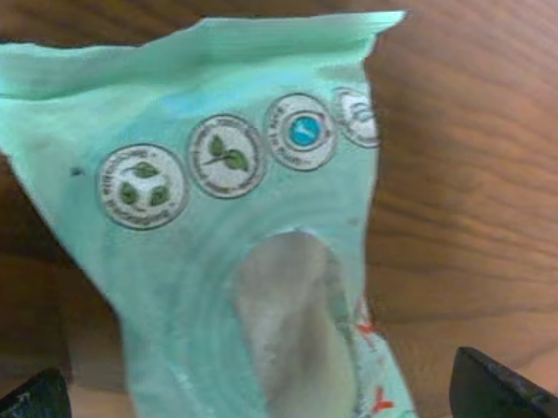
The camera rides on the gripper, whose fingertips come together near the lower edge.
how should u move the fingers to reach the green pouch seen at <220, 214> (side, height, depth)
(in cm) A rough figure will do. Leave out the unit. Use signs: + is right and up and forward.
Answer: [0, 4, 0]
